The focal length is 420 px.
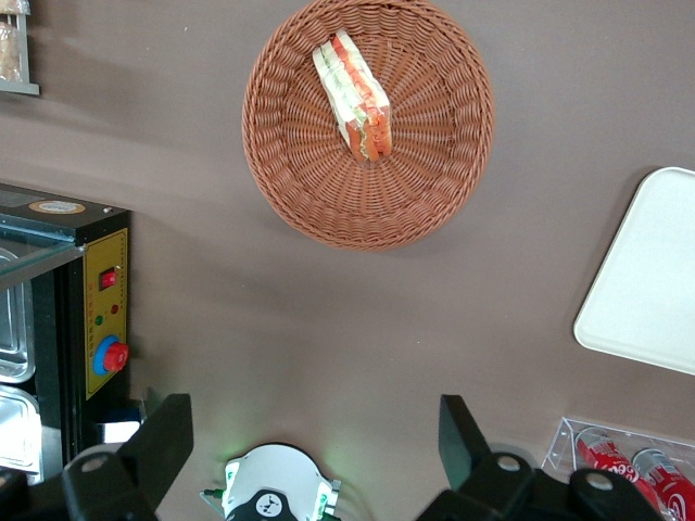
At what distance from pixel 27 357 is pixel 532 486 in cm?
66.7

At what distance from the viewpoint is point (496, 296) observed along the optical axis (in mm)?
603

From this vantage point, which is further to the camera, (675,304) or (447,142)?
(675,304)

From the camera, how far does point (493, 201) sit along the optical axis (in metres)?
0.561

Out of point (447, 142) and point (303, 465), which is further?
point (303, 465)

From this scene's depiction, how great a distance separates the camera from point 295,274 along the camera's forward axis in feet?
2.023

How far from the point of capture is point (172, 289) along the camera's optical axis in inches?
25.21

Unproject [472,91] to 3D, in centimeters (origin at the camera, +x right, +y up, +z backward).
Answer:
(14.0, 20.0, -48.1)

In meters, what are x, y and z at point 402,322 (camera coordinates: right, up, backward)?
(0.077, -0.084, -0.628)

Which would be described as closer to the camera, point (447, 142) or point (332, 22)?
point (332, 22)

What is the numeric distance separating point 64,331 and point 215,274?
20.1 centimetres

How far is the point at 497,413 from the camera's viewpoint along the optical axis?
664 mm

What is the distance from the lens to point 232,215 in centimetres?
59.6

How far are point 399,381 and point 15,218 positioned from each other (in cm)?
55.2

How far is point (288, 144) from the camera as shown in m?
0.547

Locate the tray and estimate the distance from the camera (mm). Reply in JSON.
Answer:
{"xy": [651, 281], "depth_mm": 576}

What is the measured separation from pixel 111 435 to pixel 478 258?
2.031ft

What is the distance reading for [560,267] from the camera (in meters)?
0.582
